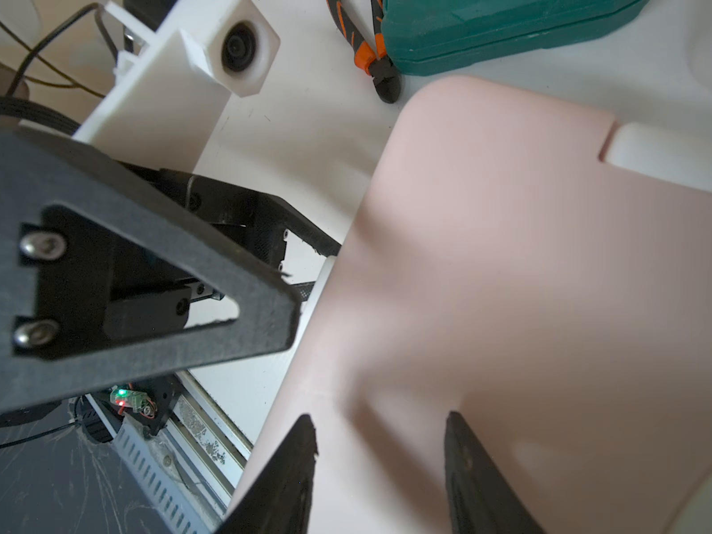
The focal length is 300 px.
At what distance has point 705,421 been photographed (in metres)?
0.073

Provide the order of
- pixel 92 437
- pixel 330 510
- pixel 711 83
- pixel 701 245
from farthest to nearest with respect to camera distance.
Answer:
pixel 92 437 > pixel 711 83 > pixel 330 510 > pixel 701 245

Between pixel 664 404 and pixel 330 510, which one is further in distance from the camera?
pixel 330 510

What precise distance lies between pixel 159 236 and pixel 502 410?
10.9cm

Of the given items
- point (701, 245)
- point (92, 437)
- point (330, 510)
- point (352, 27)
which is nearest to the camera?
point (701, 245)

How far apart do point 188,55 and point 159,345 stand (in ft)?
0.345

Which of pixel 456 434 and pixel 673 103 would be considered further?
pixel 673 103

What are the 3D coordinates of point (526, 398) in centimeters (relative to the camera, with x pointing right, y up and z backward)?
(5.2, -3.7, -8.9)

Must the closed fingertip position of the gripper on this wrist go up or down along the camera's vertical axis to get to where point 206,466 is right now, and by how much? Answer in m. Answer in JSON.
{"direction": "down", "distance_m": 0.146}

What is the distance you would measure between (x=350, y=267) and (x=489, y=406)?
6.4 cm

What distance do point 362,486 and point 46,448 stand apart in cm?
53.2

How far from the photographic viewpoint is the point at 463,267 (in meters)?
0.099

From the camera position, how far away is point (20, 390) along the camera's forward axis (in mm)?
91

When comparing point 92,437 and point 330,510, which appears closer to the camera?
point 330,510

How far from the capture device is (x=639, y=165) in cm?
8.3

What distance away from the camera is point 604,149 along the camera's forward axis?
8.7 cm

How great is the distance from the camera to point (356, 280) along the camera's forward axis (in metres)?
0.112

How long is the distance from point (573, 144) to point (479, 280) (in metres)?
0.050

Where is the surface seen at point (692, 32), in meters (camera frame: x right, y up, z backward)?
(0.245, 0.159, -0.199)

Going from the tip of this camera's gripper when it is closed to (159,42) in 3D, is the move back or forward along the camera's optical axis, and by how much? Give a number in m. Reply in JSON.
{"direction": "forward", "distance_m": 0.021}

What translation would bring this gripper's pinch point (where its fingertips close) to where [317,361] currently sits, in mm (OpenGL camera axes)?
(-21, 16, -19)

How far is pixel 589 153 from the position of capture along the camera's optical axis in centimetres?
8.8

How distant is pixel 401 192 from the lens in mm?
109

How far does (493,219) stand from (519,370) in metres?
0.045

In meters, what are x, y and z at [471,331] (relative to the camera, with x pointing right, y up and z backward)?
(0.038, -0.020, -0.096)

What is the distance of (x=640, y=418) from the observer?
0.257 feet

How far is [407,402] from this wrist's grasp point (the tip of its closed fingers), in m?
0.014
